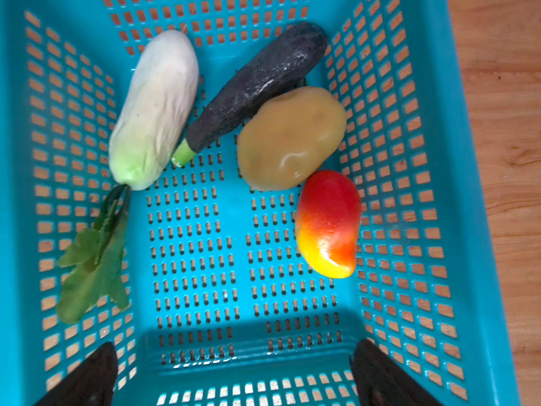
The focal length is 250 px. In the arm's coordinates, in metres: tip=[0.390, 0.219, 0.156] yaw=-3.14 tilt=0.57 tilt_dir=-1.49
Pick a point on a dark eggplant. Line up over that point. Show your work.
Dark eggplant: pixel (290, 57)
Spot straight below the gripper: (242, 285)
Gap right in the picture ≈ 0.041 m
Gap up in the picture ≈ 0.181 m
Picture right, in the arm's axes = (cos(yaw), sin(yaw)) = (cos(-3.14), sin(-3.14)) = (-1.000, -0.002)
Picture up, in the arm's axes = (-sin(yaw), cos(yaw)) = (0.002, -1.000)
Move = gap right × picture right + gap up × picture up = 0.041 × (-1.000, -0.002) + 0.181 × (0.002, -1.000) = (-0.041, -0.181) m
Target = tip + move = (0.390, 0.219) + (-0.041, -0.181) = (0.349, 0.038) m
Distance to move = √((-0.041)² + (-0.181)²) = 0.186 m
Lined up to begin with (within 0.02 m)? 0.186 ≥ 0.02, so no
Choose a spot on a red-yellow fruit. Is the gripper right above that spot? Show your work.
Red-yellow fruit: pixel (329, 209)
Spot straight below the gripper: (242, 285)
Gap right in the picture ≈ 0.068 m
Gap up in the picture ≈ 0.061 m
Picture right, in the arm's axes = (cos(yaw), sin(yaw)) = (cos(-3.14), sin(-3.14)) = (-1.000, -0.002)
Picture up, in the arm's axes = (-sin(yaw), cos(yaw)) = (0.002, -1.000)
Move = gap right × picture right + gap up × picture up = 0.068 × (-1.000, -0.002) + 0.061 × (0.002, -1.000) = (-0.068, -0.061) m
Target = tip + move = (0.390, 0.219) + (-0.068, -0.061) = (0.322, 0.158) m
Distance to move = √((-0.068)² + (-0.061)²) = 0.091 m
Lined up (within 0.02 m)? 0.091 ≥ 0.02, so no
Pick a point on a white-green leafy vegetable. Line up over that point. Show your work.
White-green leafy vegetable: pixel (158, 104)
Spot straight below the gripper: (242, 285)
Gap right in the picture ≈ -0.065 m
Gap up in the picture ≈ 0.140 m
Picture right, in the arm's axes = (cos(yaw), sin(yaw)) = (cos(-3.14), sin(-3.14)) = (-1.000, -0.002)
Picture up, in the arm's axes = (-sin(yaw), cos(yaw)) = (0.002, -1.000)
Move = gap right × picture right + gap up × picture up = -0.065 × (-1.000, -0.002) + 0.140 × (0.002, -1.000) = (0.065, -0.140) m
Target = tip + move = (0.390, 0.219) + (0.065, -0.140) = (0.455, 0.079) m
Distance to move = √(0.065² + (-0.140)²) = 0.154 m
Lined up to begin with (within 0.02 m)? 0.154 ≥ 0.02, so no
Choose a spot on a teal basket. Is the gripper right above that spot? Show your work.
Teal basket: pixel (236, 334)
Spot straight below the gripper: (242, 285)
Gap right in the picture ≈ -0.005 m
Gap up in the picture ≈ -0.041 m
Picture right, in the arm's axes = (cos(yaw), sin(yaw)) = (cos(-3.14), sin(-3.14)) = (-1.000, -0.002)
Picture up, in the arm's axes = (-sin(yaw), cos(yaw)) = (0.002, -1.000)
Move = gap right × picture right + gap up × picture up = -0.005 × (-1.000, -0.002) + (-0.041) × (0.002, -1.000) = (0.005, 0.041) m
Target = tip + move = (0.390, 0.219) + (0.005, 0.041) = (0.395, 0.260) m
Distance to move = √(0.005² + 0.041²) = 0.041 m
Lined up (within 0.02 m)? 0.041 ≥ 0.02, so no
